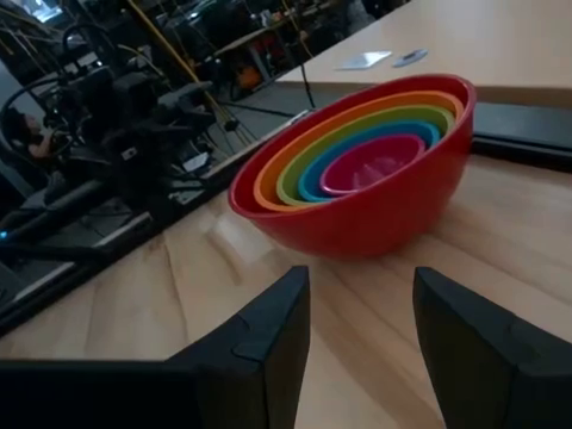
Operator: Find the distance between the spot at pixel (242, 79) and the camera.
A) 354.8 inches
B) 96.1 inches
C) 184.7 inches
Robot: C
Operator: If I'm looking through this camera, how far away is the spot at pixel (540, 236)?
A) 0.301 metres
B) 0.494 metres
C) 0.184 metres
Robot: A
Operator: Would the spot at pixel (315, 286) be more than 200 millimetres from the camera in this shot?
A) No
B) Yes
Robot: B
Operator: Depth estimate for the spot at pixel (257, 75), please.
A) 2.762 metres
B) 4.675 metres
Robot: B
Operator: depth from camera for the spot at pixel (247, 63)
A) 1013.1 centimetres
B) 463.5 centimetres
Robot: B
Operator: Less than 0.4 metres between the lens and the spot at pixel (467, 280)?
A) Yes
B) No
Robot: A
